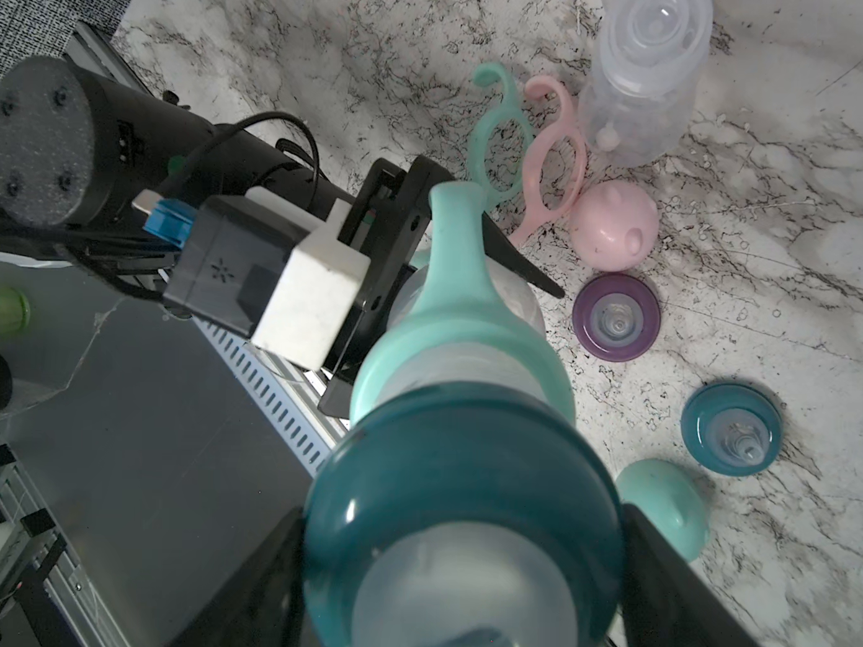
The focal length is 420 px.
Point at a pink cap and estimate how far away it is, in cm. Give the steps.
Position in the image: (613, 226)
Opposite edges: (602, 182), (625, 269)
Apparent size = sqrt((625 - 602)^2 + (269 - 182)^2) = 90 px
Real size: about 6.3 cm
Depth = focal length * real size / apparent size = 420 * 6.3 / 90 = 29.4 cm
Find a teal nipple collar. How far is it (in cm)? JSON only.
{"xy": [461, 501], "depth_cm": 6.7}
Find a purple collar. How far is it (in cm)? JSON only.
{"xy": [615, 317], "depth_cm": 32.7}
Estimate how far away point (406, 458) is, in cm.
7.0
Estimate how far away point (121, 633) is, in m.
0.535
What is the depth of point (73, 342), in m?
0.540
